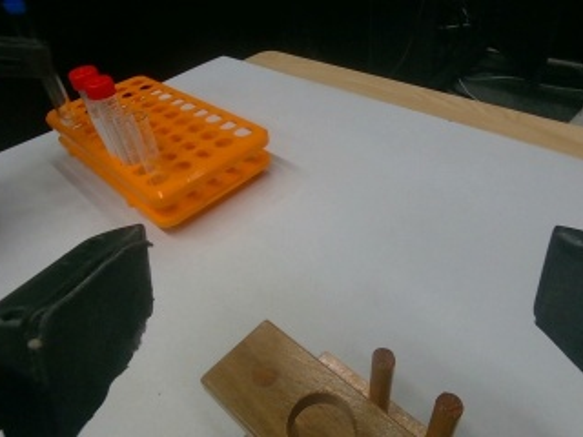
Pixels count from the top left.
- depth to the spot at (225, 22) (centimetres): 140.5
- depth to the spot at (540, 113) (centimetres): 157.6
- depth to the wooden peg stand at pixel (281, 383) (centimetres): 14.3
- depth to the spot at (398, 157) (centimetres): 38.4
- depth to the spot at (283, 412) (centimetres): 13.5
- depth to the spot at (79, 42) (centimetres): 102.7
